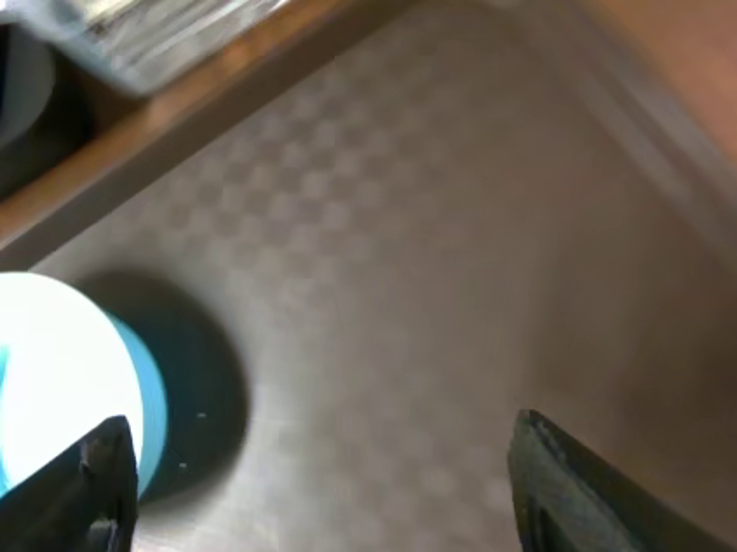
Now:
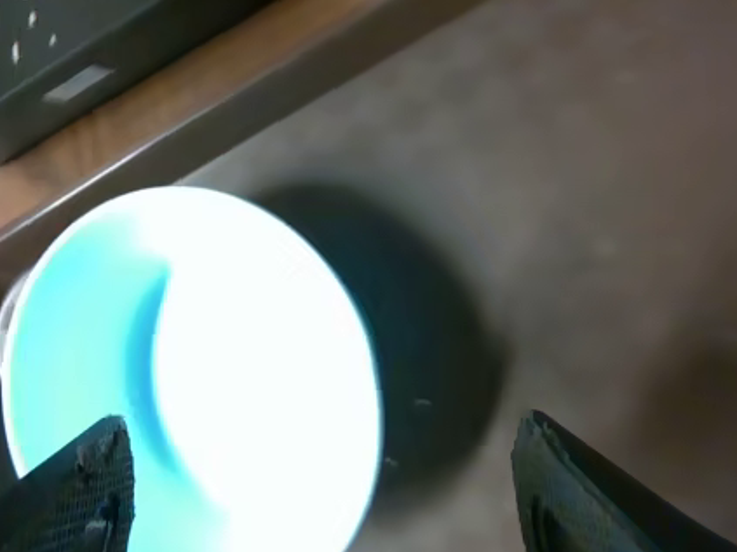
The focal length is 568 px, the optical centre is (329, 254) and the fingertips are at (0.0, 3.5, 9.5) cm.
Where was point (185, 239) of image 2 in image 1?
[20, 320]
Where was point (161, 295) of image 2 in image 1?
[3, 374]
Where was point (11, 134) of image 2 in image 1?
out of view
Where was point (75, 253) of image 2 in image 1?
out of view
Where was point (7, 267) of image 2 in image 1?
out of view
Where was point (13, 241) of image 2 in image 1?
out of view
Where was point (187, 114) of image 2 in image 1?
[19, 228]
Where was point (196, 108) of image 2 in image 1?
[26, 223]
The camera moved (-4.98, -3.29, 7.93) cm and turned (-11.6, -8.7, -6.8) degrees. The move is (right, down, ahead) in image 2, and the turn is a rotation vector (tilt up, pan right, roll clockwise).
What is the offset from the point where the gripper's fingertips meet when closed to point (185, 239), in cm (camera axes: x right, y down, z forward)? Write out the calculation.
Same point in image 1: (20, 320)
Lens distortion: small
Corrected for the turn = (20, 320) rotated by (11.6, 8.7, 6.8) degrees = (125, 174)
Disparity in y = 174 - 239 = -65 px
Pixels from centre = 174 - 254 = -80 px
Depth = (focal length * move down - pixels from centre * move ahead) / disparity = (568 * (-3.29) - (-80) * 7.93) / (-65) = (-1868.72 - (-634.4)) / (-65) = -1234.32 / (-65) = 19.0 cm
Right of the camera = (x - centre x) * depth / focal length = (185 - 329) * 19.0 / 568 = -4.8 cm
Down from the camera = (y - centre y) * depth / focal length = (239 - 254) * 19.0 / 568 = -0.5 cm
From the fingertips = (right, down, depth) - fingertips = (-4.8, -0.5, 19.0) - (0.0, 3.5, 9.5) = (-4.8, -4.0, 9.5) cm
Would the fingertips close on that exact spot? no
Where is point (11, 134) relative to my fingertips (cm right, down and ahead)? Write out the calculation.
Same point in image 1: out of view, so can't triangulate
Depth by eye ~ 21.1 cm
Right of the camera = (x - centre x) * depth / focal length = (11 - 329) * 21.1 / 568 = -11.8 cm
Down from the camera = (y - centre y) * depth / focal length = (134 - 254) * 21.1 / 568 = -4.5 cm
From the fingertips = (right, down, depth) - fingertips = (-11.8, -4.5, 21.1) - (0.0, 3.5, 9.5) = (-11.8, -8.0, 11.6) cm
Would the fingertips close on that exact spot? no
